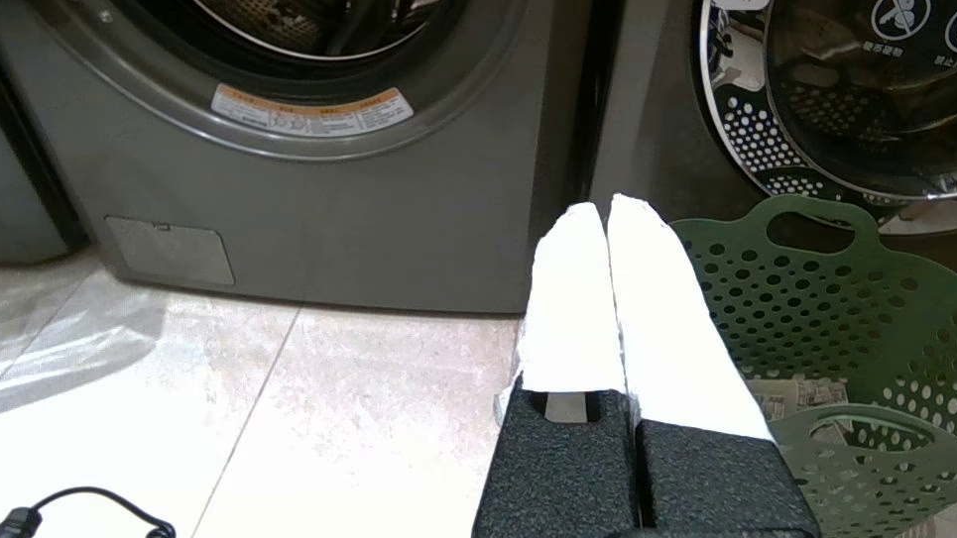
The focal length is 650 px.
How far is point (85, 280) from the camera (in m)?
0.99
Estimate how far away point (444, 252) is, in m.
0.92
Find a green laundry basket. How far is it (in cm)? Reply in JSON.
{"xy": [864, 317], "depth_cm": 83.7}
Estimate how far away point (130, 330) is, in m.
0.94
